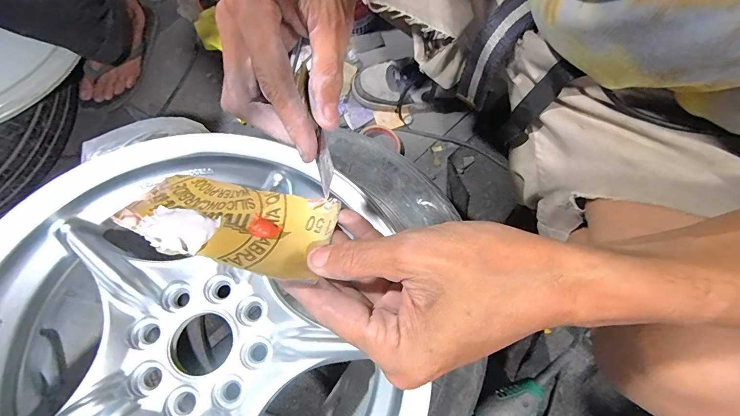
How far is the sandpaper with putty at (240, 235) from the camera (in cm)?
20.5
